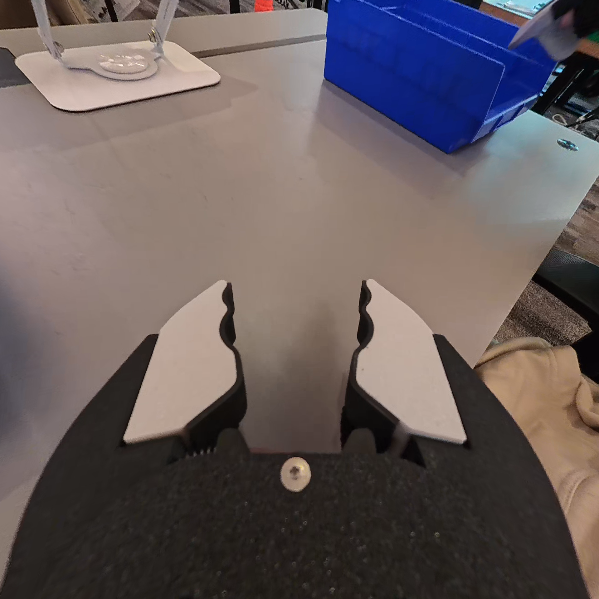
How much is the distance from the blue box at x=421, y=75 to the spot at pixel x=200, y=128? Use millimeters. 295 mm
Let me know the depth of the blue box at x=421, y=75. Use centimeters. 32.8 cm
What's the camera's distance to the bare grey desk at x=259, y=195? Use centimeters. 26.8 cm
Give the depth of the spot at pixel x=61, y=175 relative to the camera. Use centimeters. 24.4 cm
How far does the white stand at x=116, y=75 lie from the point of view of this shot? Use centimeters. 33.7 cm
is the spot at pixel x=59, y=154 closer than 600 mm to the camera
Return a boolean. true
